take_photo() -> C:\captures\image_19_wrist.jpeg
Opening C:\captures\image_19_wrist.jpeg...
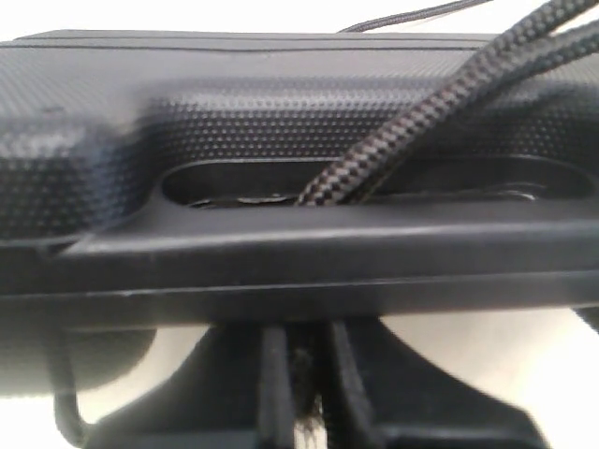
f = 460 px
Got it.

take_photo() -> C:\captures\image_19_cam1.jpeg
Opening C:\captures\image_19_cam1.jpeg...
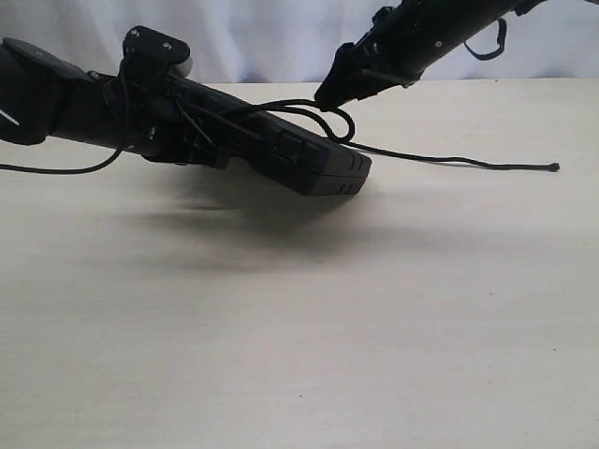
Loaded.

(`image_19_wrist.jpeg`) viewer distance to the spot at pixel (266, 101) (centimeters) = 9.1
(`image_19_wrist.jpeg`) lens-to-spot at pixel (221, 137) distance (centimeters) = 9.1
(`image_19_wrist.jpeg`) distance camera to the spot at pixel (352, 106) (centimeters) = 9.2
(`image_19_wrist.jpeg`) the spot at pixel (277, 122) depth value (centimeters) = 9.1
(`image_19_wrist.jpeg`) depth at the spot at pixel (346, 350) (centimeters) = 7.9
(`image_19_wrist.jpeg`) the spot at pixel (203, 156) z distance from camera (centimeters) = 9.2
